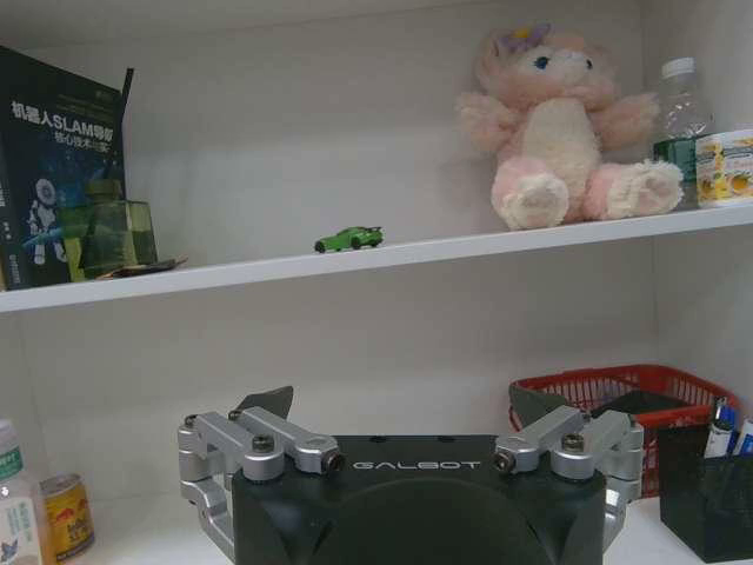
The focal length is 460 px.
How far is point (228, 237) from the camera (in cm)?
67.8
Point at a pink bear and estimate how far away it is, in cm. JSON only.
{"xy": [550, 112], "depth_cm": 56.4}
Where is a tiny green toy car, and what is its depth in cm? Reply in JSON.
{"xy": [351, 238], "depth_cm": 50.4}
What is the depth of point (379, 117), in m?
0.666
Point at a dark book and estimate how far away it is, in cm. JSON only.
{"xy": [59, 114], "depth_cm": 55.4}
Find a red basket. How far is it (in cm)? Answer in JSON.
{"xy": [586, 389], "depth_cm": 70.9}
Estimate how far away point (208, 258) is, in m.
0.680
